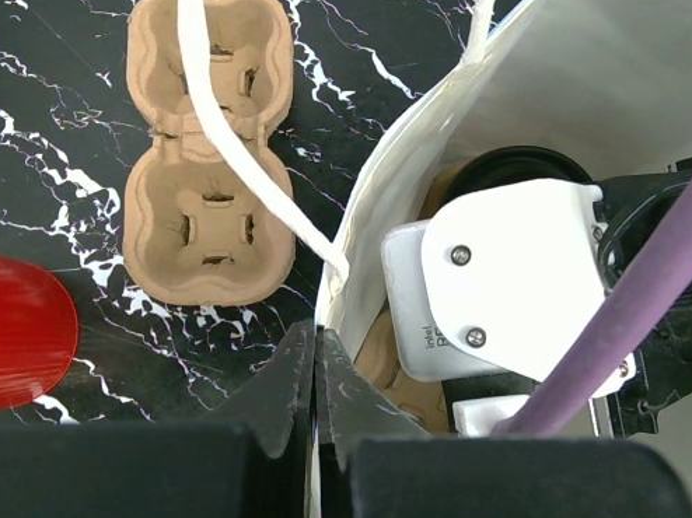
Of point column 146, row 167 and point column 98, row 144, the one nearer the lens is point column 146, row 167.
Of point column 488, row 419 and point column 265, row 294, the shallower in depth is point column 488, row 419.
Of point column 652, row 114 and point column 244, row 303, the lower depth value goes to point column 652, row 114.
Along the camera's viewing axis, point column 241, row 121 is 13.8 inches out.
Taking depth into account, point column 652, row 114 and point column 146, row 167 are 10.9 inches apart.
